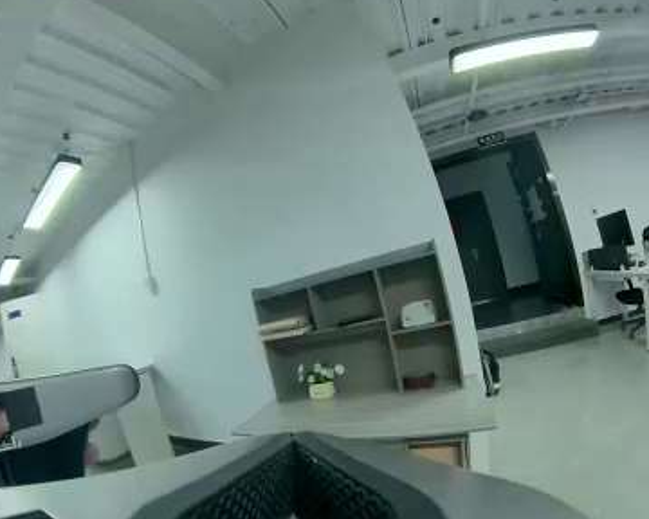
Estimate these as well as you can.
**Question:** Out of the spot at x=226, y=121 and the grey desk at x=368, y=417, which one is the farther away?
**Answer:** The spot at x=226, y=121

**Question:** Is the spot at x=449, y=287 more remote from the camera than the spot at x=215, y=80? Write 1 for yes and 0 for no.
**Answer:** 0

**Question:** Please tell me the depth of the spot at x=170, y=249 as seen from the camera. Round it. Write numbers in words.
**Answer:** One hundred sixty-four centimetres

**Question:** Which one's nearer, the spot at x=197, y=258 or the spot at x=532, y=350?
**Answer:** The spot at x=197, y=258

